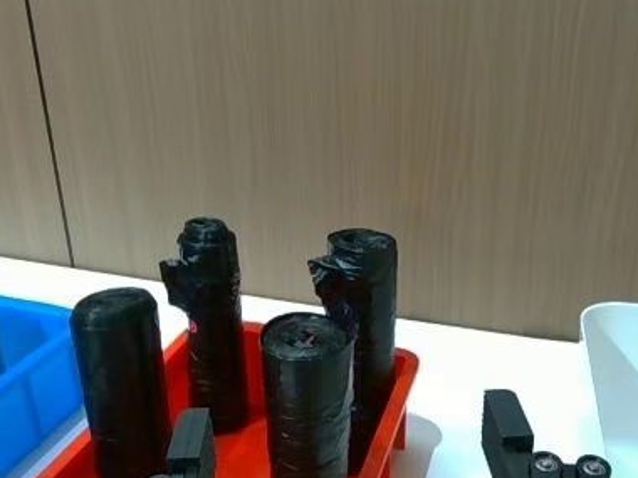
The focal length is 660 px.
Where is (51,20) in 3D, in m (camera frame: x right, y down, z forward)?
(-0.271, -0.221, 0.663)

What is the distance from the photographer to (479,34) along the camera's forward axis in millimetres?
534

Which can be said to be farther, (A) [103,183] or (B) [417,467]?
(A) [103,183]

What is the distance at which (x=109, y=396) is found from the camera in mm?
355

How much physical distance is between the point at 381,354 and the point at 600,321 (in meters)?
0.148

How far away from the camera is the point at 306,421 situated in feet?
1.037

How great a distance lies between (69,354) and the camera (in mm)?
516

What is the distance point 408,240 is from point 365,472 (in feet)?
0.967

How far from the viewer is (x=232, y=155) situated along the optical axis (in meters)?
0.654

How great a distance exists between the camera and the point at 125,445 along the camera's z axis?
0.366m

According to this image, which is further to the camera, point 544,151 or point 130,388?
point 544,151

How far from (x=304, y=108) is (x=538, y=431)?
34.0cm

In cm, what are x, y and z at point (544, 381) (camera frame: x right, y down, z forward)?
(19.2, 12.1, 56.0)

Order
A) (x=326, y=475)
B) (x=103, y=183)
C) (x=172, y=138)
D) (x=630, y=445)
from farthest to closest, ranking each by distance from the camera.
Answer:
1. (x=103, y=183)
2. (x=172, y=138)
3. (x=630, y=445)
4. (x=326, y=475)

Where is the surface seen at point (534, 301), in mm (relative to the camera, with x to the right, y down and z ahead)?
(200, 57, 610)

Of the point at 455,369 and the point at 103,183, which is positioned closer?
the point at 455,369

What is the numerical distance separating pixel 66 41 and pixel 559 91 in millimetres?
479

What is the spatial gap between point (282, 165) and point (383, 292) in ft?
0.849

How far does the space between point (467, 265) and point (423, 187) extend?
86 mm

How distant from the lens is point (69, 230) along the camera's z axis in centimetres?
76.1

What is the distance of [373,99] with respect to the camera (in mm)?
586

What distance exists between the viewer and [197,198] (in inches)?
27.06

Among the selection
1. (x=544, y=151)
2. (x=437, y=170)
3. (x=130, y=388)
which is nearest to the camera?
(x=130, y=388)
